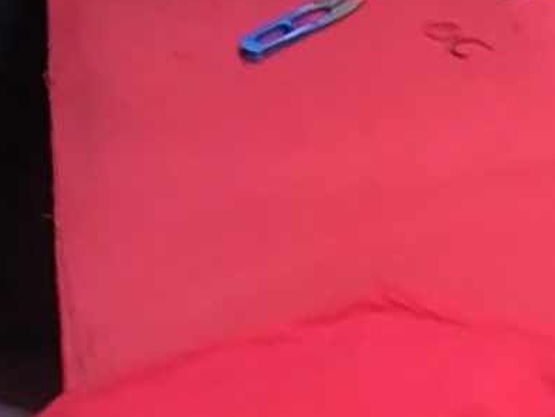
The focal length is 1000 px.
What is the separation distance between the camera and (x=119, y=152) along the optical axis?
24.47 inches

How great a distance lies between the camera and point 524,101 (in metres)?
0.646

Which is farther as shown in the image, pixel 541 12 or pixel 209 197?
pixel 541 12

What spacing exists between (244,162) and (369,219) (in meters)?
0.088

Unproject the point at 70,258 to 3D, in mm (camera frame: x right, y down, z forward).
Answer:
(-114, 27, 567)

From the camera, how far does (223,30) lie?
666 mm

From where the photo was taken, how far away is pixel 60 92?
0.654 meters

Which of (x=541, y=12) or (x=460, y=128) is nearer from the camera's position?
(x=460, y=128)

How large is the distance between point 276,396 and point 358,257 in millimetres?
97

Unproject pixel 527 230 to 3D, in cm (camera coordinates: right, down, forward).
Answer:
(14.4, 1.3, 56.5)

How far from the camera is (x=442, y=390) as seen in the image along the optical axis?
48.6 cm

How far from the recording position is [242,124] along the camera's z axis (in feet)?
2.049

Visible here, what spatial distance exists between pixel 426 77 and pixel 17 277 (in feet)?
1.967

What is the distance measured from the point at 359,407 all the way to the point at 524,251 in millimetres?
141

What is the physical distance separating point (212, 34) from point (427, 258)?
0.739ft

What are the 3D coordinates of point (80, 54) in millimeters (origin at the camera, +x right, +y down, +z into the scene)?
(-130, -103, 677)

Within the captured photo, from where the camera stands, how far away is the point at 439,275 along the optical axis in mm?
538

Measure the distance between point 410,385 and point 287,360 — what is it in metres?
0.064

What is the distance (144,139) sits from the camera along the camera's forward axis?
0.627 metres

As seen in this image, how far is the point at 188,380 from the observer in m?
0.506
